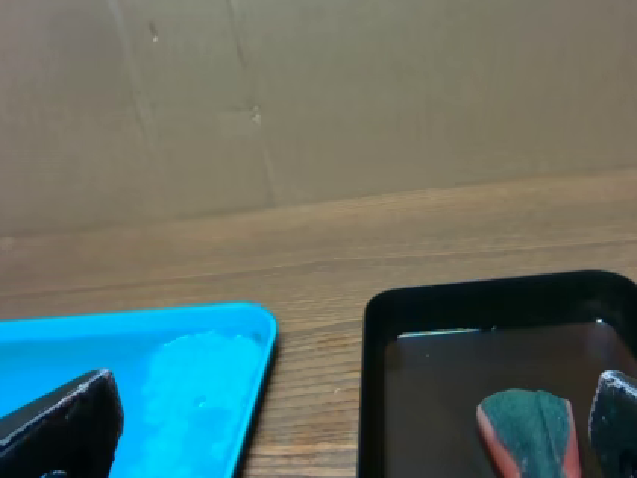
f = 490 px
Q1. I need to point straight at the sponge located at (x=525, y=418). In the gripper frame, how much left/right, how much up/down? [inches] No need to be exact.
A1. right by 4; down by 5

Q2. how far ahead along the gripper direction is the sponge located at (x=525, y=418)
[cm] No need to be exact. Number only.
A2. 12

